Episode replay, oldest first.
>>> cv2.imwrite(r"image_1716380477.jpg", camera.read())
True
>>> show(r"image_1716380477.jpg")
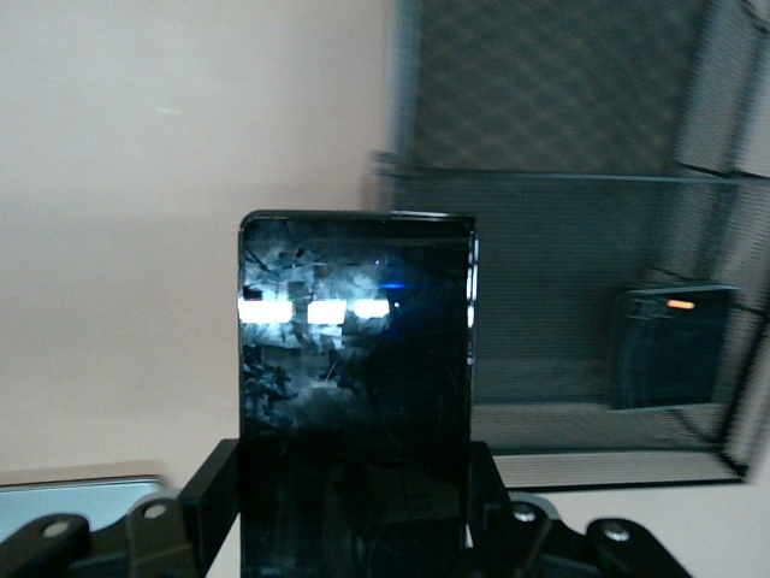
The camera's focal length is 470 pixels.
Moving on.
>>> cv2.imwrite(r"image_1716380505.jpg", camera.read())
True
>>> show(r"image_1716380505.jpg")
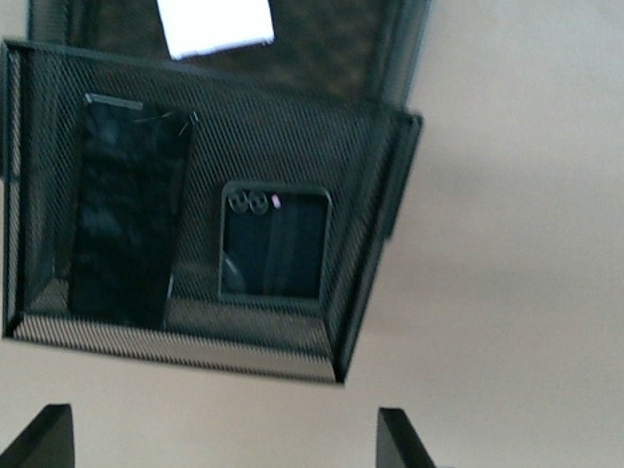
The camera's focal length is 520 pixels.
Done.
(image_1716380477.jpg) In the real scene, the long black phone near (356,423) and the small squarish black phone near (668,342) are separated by 23 centimetres, point to point.
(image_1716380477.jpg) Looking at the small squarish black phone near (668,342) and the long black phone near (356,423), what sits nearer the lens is the long black phone.
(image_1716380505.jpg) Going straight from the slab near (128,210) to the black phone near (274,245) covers 10 centimetres.
